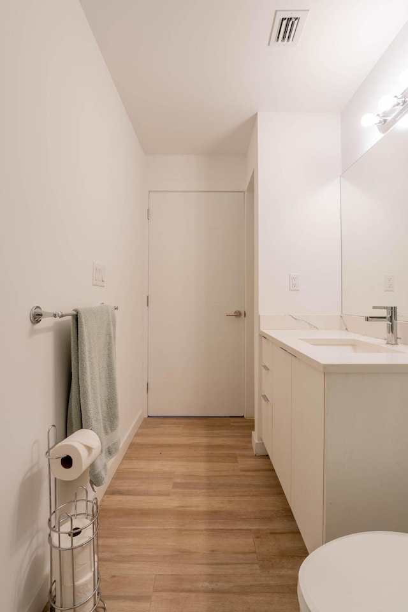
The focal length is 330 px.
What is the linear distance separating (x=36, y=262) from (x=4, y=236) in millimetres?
177

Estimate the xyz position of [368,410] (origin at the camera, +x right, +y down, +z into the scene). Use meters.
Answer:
(0.51, 0.32, 1.01)

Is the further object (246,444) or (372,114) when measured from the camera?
(246,444)

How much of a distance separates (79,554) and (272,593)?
698 mm

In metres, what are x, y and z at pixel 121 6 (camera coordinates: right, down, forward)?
(-0.36, -1.31, 1.43)

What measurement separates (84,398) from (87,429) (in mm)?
121

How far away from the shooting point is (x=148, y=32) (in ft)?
5.19

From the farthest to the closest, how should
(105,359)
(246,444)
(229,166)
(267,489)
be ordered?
1. (229,166)
2. (246,444)
3. (267,489)
4. (105,359)

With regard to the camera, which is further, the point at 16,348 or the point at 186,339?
the point at 186,339

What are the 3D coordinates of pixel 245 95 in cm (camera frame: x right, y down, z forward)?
(26, -133, 208)

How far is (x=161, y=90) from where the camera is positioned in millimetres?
2021

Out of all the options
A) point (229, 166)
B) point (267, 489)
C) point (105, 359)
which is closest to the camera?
point (105, 359)

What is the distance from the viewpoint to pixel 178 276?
9.70 ft

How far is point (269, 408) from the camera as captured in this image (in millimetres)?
1896

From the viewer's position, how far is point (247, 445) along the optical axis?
2.37 meters

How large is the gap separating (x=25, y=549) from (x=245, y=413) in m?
2.16

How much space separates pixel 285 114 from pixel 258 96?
0.27 m

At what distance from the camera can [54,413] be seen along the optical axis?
4.02 feet

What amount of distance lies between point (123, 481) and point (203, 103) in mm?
2408

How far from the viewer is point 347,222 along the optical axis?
2.16 meters

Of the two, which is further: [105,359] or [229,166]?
[229,166]

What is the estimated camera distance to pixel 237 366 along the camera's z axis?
9.72 feet

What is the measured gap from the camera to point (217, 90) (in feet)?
6.62
